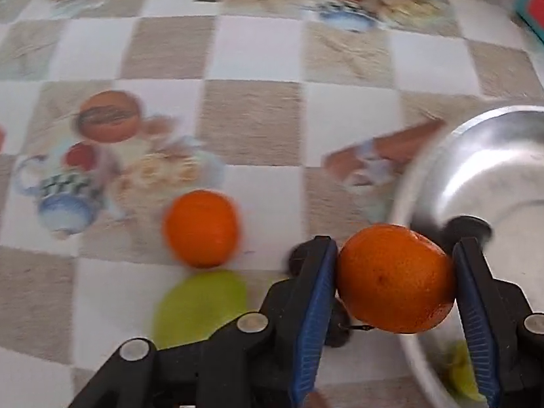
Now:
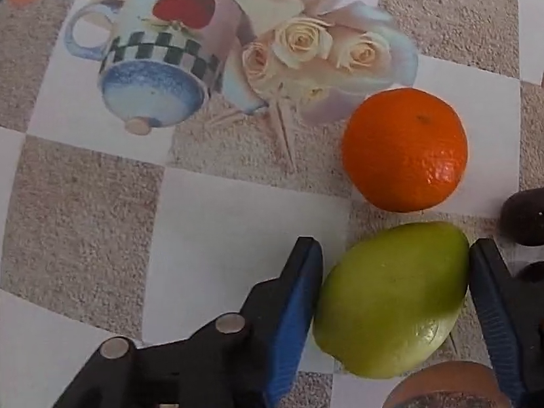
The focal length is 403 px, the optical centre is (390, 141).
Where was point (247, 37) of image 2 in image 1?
[118, 171]
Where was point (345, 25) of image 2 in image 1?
[176, 154]
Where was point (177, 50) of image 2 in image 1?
[79, 185]
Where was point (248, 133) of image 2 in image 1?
[122, 232]
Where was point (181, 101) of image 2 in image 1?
[83, 217]
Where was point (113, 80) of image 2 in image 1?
[45, 208]
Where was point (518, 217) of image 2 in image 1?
[289, 264]
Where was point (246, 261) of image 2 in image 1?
[126, 310]
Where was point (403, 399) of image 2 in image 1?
hidden
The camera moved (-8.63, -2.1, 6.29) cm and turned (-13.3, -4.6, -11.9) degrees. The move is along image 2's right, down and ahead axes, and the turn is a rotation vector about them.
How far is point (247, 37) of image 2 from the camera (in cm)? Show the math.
Same point in image 1: (118, 171)
Lens distortion: too large to triangulate
Depth: about 14.2 cm
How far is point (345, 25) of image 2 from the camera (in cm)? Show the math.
Same point in image 1: (176, 154)
Lens distortion: too large to triangulate
Depth: about 15.5 cm
